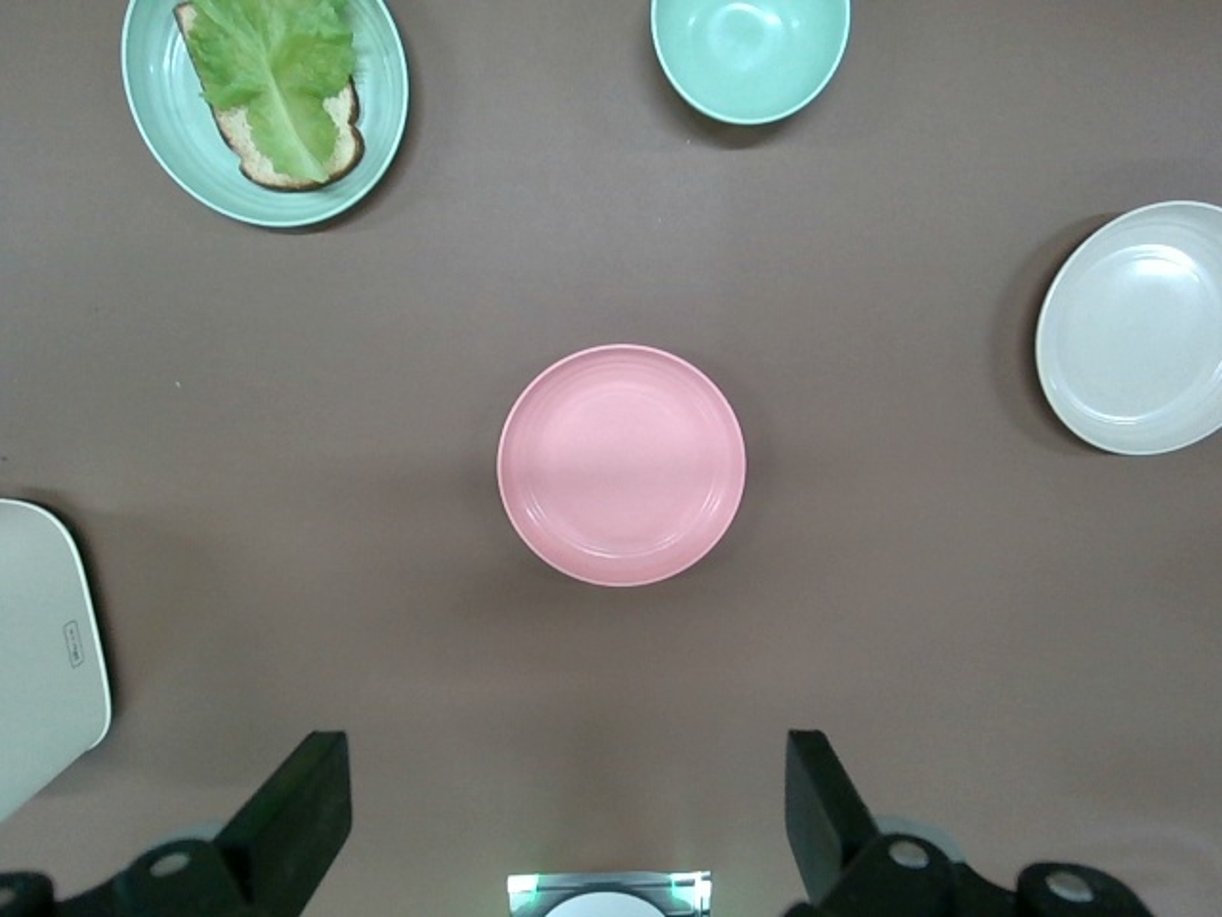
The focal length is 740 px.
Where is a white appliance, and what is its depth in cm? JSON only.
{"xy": [52, 667], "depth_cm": 57.2}
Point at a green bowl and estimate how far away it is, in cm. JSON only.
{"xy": [749, 62], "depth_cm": 53.8}
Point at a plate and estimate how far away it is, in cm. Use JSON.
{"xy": [621, 459], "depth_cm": 61.1}
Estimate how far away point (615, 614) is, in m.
0.64
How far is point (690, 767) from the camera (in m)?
0.68
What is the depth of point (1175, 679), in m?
0.67
